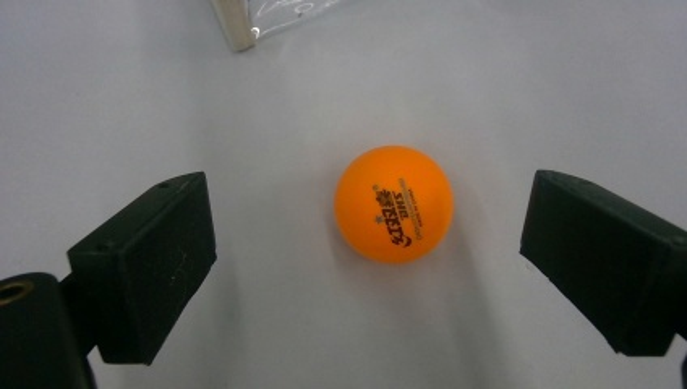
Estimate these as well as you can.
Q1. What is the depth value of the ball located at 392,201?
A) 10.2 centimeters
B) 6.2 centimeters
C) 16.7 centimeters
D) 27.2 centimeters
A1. A) 10.2 centimeters

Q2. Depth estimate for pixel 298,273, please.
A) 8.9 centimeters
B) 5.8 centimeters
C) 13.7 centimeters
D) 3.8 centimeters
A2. C) 13.7 centimeters

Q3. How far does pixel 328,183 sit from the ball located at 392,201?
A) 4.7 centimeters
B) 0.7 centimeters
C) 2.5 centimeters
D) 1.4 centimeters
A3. A) 4.7 centimeters

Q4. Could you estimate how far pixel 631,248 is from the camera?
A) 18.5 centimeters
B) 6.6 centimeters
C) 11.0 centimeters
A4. B) 6.6 centimeters

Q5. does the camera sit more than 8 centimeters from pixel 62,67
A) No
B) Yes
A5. B) Yes

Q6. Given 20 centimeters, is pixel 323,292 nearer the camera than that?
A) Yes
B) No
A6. A) Yes

